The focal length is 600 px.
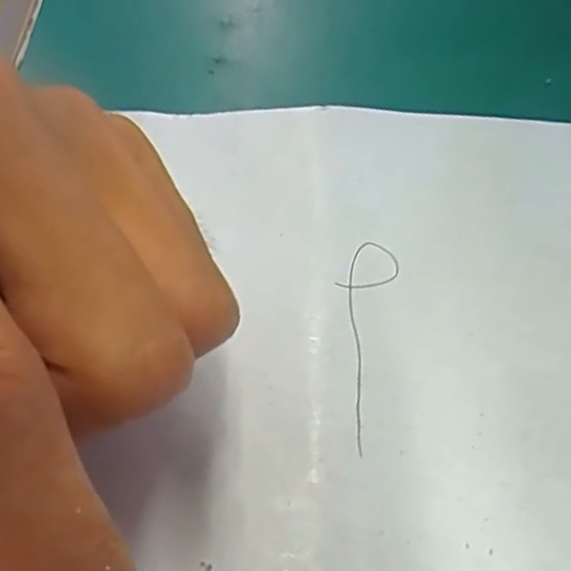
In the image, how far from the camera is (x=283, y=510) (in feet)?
0.430

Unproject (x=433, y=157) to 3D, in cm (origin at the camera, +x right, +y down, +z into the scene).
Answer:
(5.0, -4.0, 22.2)

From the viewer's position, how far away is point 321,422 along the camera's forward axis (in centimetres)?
14.7

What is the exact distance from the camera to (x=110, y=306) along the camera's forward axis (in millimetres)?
84

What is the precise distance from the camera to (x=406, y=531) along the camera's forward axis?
130 millimetres

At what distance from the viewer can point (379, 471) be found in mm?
138

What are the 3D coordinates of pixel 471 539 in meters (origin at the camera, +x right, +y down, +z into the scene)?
(0.041, 0.057, 0.128)

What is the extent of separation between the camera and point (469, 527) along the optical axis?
0.427 ft

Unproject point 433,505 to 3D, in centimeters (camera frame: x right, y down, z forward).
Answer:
(3.4, 5.2, 13.3)

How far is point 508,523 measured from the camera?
131 mm

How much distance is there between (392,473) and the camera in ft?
0.453

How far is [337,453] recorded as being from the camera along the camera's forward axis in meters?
0.141
